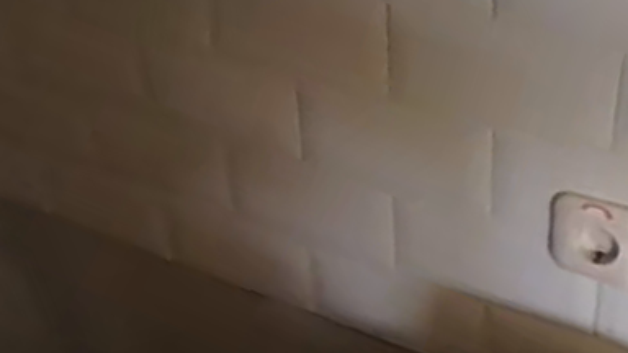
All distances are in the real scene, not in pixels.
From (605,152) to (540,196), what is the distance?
74 millimetres

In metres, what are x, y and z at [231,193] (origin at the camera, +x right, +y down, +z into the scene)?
(-0.096, 0.020, 1.196)

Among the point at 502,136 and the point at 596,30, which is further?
the point at 502,136

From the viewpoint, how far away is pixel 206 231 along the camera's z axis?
1226 mm

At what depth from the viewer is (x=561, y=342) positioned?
95.9cm

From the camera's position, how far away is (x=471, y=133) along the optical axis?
89.9 cm

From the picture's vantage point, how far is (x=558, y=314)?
3.078 ft

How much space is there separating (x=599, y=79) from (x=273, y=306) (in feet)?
1.754

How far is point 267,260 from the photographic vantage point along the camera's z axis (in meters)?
1.186

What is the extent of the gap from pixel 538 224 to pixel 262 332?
0.445 metres

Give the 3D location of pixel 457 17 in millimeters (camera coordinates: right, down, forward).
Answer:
(118, -131, 845)

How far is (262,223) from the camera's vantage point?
119.5 centimetres

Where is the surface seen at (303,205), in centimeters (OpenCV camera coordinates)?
(-1.2, 3.2, 115.2)

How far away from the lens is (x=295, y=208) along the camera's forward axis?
116.0 cm

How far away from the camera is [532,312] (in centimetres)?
95.1

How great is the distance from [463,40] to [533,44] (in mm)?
66

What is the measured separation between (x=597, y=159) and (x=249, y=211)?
1.568 feet

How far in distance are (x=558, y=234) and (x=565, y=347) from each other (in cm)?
12.8

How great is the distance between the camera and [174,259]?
48.65 inches
